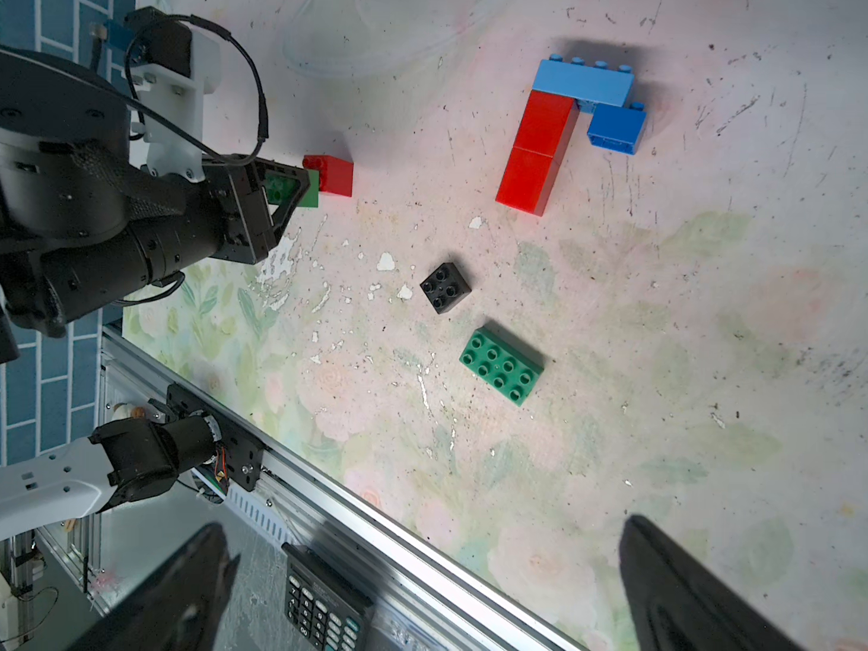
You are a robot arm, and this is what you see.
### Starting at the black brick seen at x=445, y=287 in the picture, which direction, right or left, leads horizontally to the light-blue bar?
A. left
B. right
B

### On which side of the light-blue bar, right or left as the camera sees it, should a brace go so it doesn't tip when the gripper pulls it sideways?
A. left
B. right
A

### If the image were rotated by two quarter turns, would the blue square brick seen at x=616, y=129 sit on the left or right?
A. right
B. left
B

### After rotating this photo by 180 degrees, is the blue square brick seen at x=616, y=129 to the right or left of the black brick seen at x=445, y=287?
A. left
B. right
A

